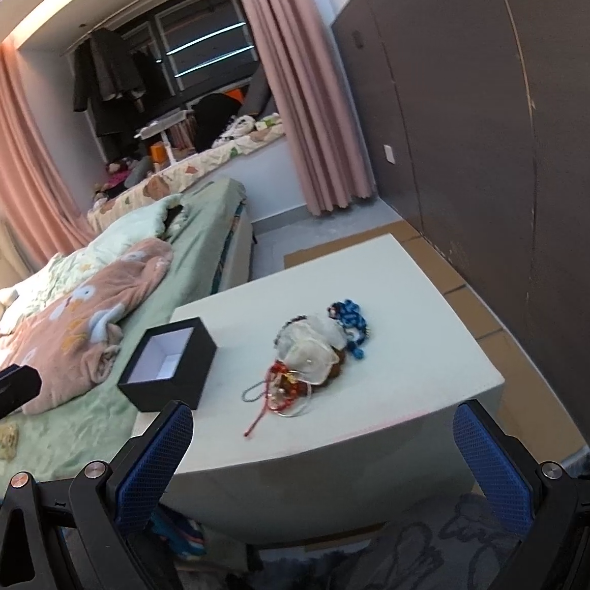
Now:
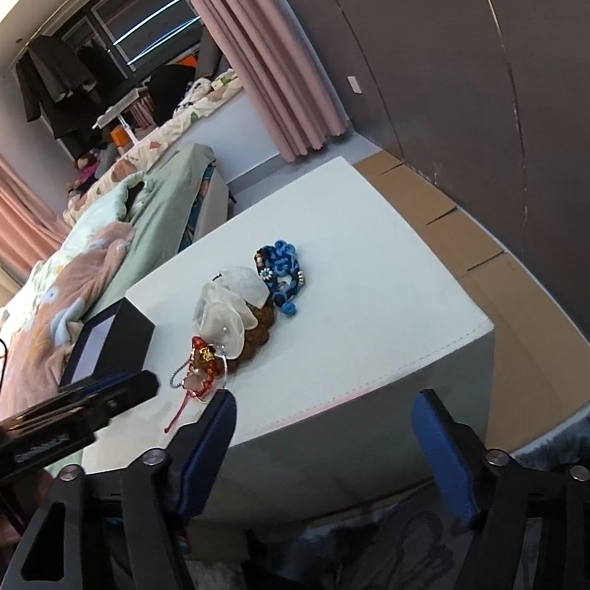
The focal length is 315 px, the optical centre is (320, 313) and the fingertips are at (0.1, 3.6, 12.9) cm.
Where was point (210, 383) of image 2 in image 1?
[291, 401]
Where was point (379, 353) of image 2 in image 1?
[429, 390]
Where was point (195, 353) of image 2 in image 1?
[277, 376]
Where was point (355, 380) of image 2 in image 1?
[414, 406]
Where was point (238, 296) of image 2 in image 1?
[325, 338]
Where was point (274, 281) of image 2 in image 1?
[343, 331]
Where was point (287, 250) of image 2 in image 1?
[354, 308]
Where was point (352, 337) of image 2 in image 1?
[409, 379]
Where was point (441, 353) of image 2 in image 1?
[471, 394]
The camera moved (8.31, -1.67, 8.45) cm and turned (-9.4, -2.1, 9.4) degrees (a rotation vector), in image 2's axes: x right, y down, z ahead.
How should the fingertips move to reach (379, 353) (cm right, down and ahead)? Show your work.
Match in image 1: (429, 390)
Lens distortion: too large to triangulate
Depth ≈ 19.9 cm
Right of the camera = (x - centre x) × depth / focal length = (379 - 320) × 19.9 / 315 = 3.7 cm
Down from the camera = (y - centre y) × depth / focal length = (353 - 313) × 19.9 / 315 = 2.5 cm
From the fingertips = (right, down, depth) - fingertips = (3.7, 2.5, 19.9) - (0.1, 3.6, 12.9) = (3.6, -1.1, 7.0) cm
Is that point where the fingertips would close? no
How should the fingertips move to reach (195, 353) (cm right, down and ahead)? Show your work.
Match in image 1: (277, 376)
Lens distortion: too large to triangulate
Depth ≈ 25.8 cm
Right of the camera ≈ -11.0 cm
Down from the camera ≈ 3.5 cm
From the fingertips = (right, down, depth) - fingertips = (-11.0, 3.5, 25.8) - (0.1, 3.6, 12.9) = (-11.1, -0.1, 12.9) cm
Is that point where the fingertips would close? no
